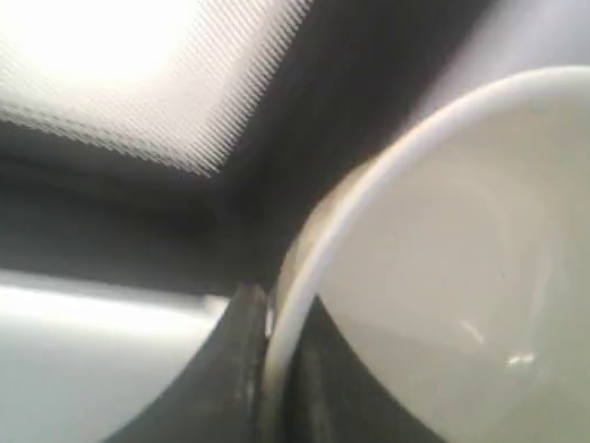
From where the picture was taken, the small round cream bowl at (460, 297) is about 16.2cm away.
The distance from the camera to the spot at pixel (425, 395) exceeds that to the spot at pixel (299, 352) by 7.1cm.
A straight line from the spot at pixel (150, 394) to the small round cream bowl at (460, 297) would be 13.6cm long.
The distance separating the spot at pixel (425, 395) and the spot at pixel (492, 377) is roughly 2.2cm.
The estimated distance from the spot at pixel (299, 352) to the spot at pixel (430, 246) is 7.0cm.
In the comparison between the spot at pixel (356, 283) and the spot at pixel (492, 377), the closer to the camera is the spot at pixel (356, 283).
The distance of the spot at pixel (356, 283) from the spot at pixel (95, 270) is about 13.9cm.
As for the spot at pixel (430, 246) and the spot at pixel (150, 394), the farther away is the spot at pixel (150, 394).
